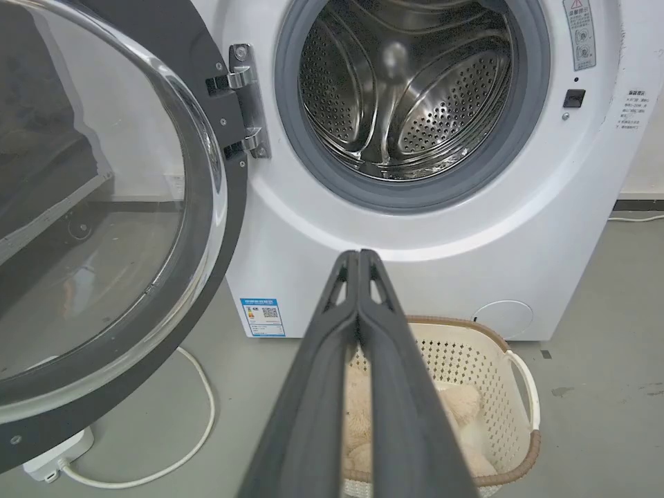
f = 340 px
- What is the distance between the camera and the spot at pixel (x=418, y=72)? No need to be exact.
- 29 inches.
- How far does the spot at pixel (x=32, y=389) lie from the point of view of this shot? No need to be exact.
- 10 inches.
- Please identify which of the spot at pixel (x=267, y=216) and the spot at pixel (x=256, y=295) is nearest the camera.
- The spot at pixel (x=267, y=216).
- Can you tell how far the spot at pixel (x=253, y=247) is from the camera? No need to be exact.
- 22 inches.
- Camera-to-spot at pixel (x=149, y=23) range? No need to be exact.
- 12 inches.
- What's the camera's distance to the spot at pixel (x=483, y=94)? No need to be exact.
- 29 inches.
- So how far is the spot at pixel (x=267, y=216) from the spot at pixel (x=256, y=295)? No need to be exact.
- 7 inches.
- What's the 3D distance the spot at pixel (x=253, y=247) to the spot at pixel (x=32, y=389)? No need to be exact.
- 13 inches.
